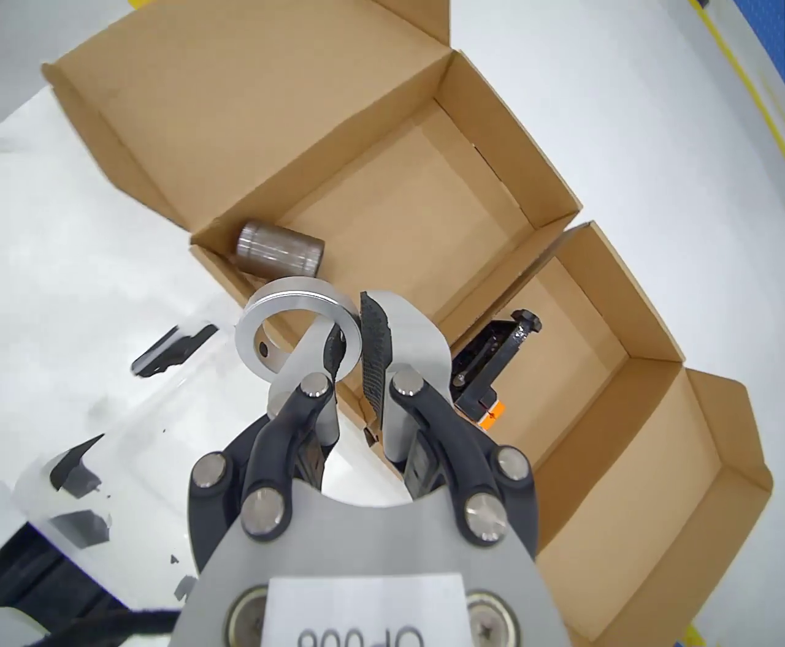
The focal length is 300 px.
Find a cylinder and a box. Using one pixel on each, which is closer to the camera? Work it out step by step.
Cylinder: pixel (271, 252), depth ≈ 25.8 cm
Box: pixel (652, 479), depth ≈ 31.9 cm
Comparison: 25.8 < 31.9
Closer: cylinder
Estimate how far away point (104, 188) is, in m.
0.281
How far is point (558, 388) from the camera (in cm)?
35.9
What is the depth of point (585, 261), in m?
0.329
